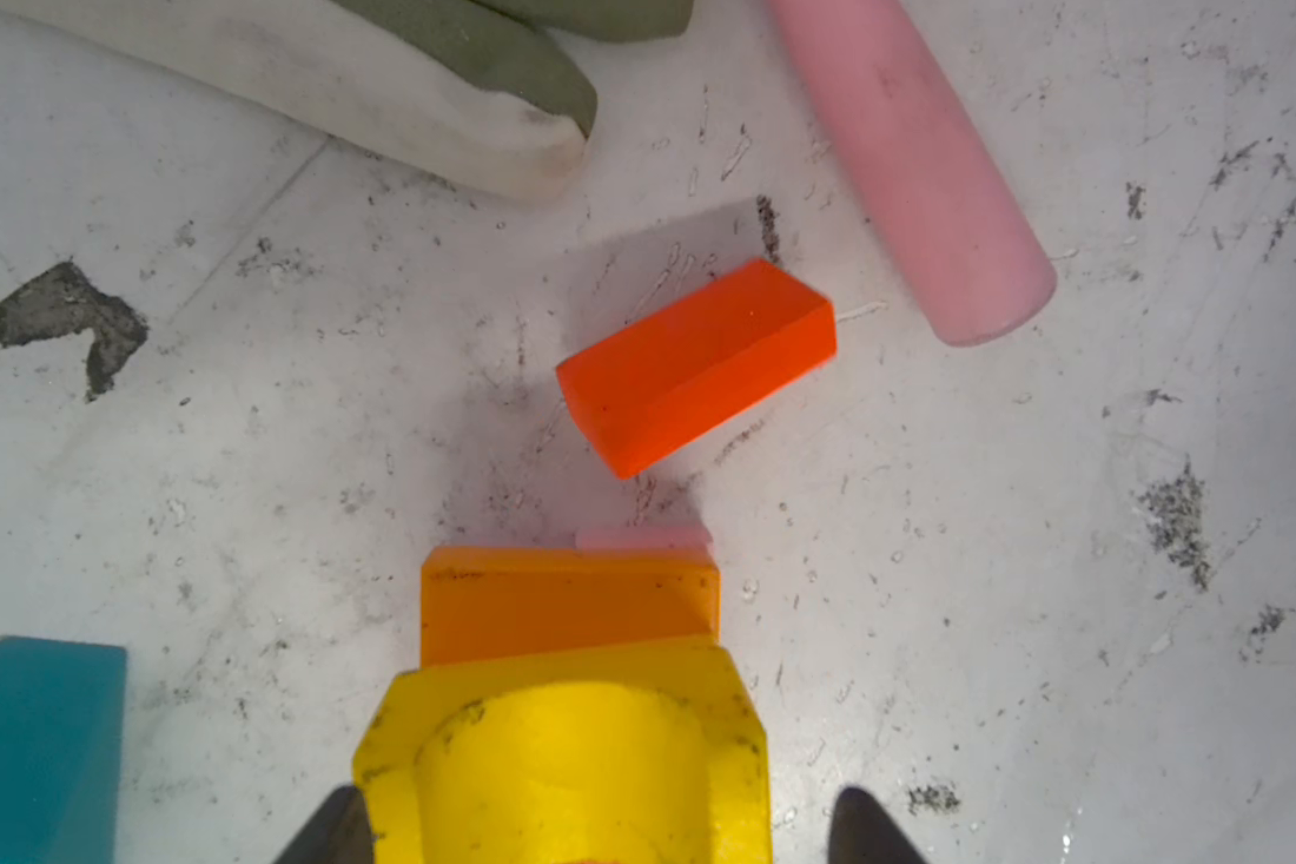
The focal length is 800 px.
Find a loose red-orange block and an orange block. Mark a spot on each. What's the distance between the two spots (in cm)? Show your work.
Loose red-orange block: at (695, 367), depth: about 15.2 cm
Orange block: at (562, 599), depth: about 15.3 cm
Difference in the image plane: about 4.9 cm
Depth difference = 15.3 - 15.2 = 0.1 cm
Straight-line distance = sqrt(difference in the image plane^2 + depth difference^2) = sqrt(4.9^2 + 0.1^2) = 4.9 cm
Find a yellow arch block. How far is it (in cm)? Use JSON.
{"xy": [562, 764], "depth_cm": 12.4}
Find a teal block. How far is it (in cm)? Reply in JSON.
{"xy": [18, 773], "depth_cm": 16.3}
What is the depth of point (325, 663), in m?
0.18
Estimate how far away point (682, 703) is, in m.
0.12
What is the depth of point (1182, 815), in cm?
19.4
